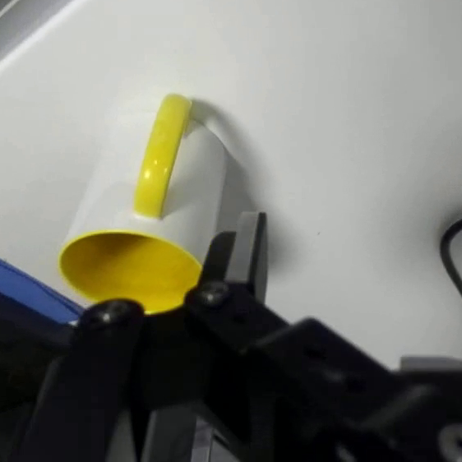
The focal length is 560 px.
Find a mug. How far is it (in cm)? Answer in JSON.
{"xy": [145, 220], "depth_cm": 29.1}
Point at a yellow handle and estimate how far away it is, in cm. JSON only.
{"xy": [173, 113], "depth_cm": 31.0}
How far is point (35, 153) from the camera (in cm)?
38.5
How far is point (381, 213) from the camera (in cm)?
42.1
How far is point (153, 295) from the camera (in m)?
0.357
